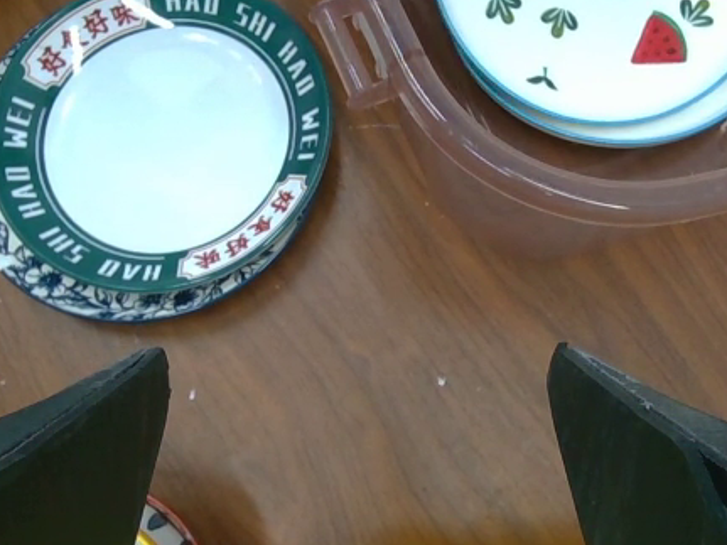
Input: Tell me how much more distant the spot at (x=378, y=189) is than the spot at (x=78, y=451).
A: 63 cm B: 30 cm C: 14 cm D: 7 cm
Output: B
Input: Range to the blue-patterned plate located at (x=26, y=277)?
A: 75 cm B: 37 cm
Output: B
Input: what is distance of the green-rimmed plate located at (x=181, y=137) to the camera
A: 40 cm B: 20 cm
Output: A
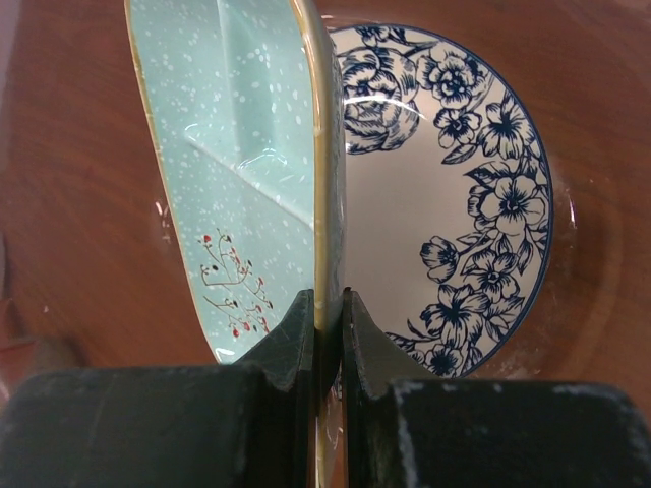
Input: Tell me how much more distant the spot at (x=171, y=295) is than the blue-patterned plate located at (x=463, y=203).
A: 5 cm B: 8 cm C: 17 cm D: 11 cm
Output: C
Input: Range to the spot at (x=441, y=208)?
A: 11 cm B: 98 cm C: 22 cm D: 47 cm
Output: C
Input: what is distance of the spot at (x=431, y=347) to the camera
A: 51 cm B: 15 cm C: 22 cm D: 34 cm
Output: C
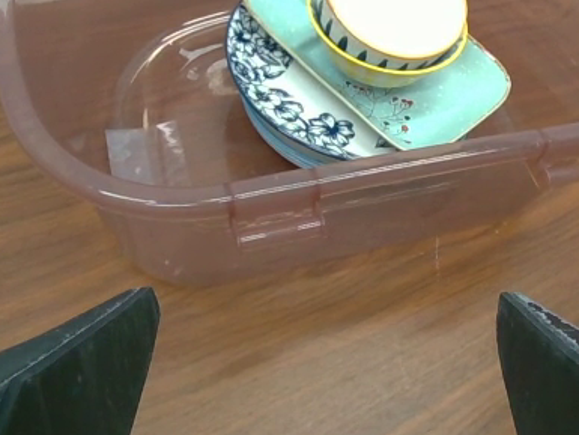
Input: Tell me how much more distant the blue-patterned plate located at (x=265, y=69) is than the plastic bin located at (x=318, y=212).
A: 17 cm B: 28 cm C: 11 cm D: 7 cm
Output: A
Input: Range to the spot at (x=337, y=282)?
A: 44 cm B: 82 cm
Output: A
Input: what is distance of the mint square dish located at (x=445, y=100) to the camera
A: 13 cm B: 7 cm C: 46 cm D: 25 cm
Output: C
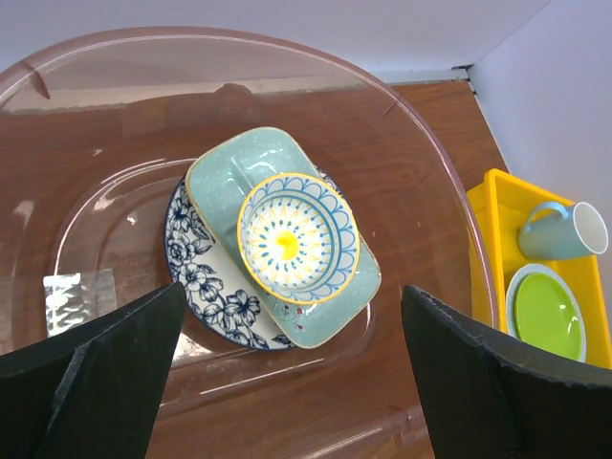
Input: Range to the light blue mug located at (x=564, y=229)?
A: 30 cm B: 103 cm C: 189 cm D: 56 cm
Output: D
Input: what is distance of the small patterned bowl located at (x=296, y=237) to the camera
A: 84 cm B: 18 cm C: 38 cm
Output: C
